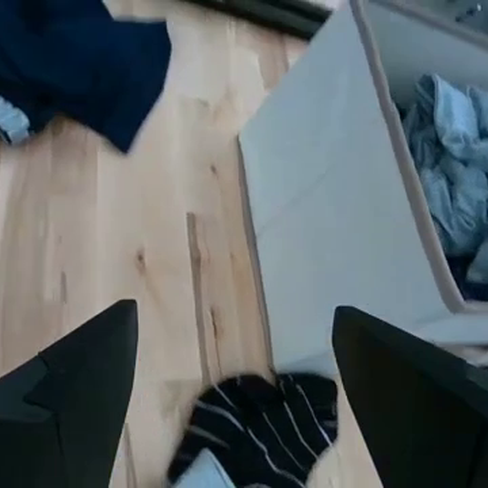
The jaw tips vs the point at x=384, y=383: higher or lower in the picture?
higher
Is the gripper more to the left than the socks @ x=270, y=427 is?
yes
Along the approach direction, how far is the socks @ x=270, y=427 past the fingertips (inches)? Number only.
7.7
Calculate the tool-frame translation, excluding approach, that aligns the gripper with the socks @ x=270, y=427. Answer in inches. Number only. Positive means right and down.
(2.0, 8.5)
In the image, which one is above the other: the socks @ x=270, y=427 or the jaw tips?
the jaw tips
